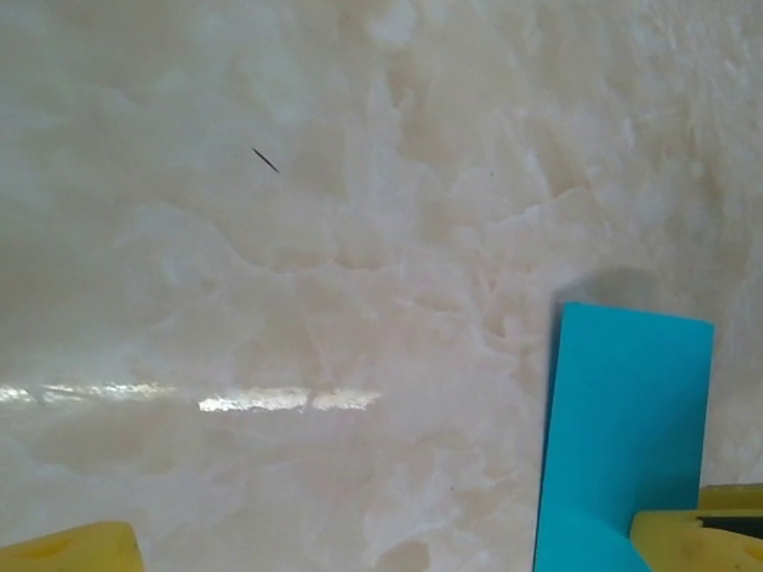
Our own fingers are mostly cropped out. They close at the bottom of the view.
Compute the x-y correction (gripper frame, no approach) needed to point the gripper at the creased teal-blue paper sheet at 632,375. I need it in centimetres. 10.3 centimetres to the right / 5.2 centimetres down
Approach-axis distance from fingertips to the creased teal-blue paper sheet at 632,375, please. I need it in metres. 0.157 metres
